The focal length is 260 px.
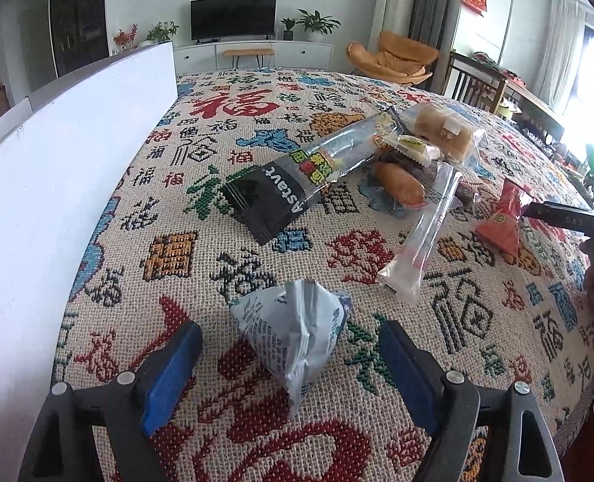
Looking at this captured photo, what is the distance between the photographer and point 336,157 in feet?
0.636

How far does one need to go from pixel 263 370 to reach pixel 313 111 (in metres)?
0.317

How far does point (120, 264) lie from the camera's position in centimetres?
13.8

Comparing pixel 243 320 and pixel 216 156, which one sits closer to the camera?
pixel 243 320

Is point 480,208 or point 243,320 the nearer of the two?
point 243,320

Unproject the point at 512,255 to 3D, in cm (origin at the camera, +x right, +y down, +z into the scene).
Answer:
(18.1, 0.9, 16.3)

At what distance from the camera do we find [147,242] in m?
0.153

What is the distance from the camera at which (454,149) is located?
0.251 meters

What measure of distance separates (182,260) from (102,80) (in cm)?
16.3

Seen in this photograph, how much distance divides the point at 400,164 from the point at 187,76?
51.9cm

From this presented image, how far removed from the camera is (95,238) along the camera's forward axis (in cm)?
15.0

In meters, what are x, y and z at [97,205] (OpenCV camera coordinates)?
(-0.153, -0.030, 0.157)

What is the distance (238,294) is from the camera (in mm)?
135

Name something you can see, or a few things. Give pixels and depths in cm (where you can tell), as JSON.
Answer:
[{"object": "red packet", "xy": [504, 221], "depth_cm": 17.2}, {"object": "clear-wrapped stick", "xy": [425, 238]}, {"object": "wrapped bread loaf", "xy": [444, 132], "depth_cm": 25.0}, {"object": "sausage", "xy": [398, 183], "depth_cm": 18.0}, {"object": "black long packet", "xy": [302, 181], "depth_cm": 17.5}, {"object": "white box wall", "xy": [31, 200]}]

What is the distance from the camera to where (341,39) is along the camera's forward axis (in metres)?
2.189

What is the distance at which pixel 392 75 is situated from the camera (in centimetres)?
152.4

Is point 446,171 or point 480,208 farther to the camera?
point 480,208

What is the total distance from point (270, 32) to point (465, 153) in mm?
2848
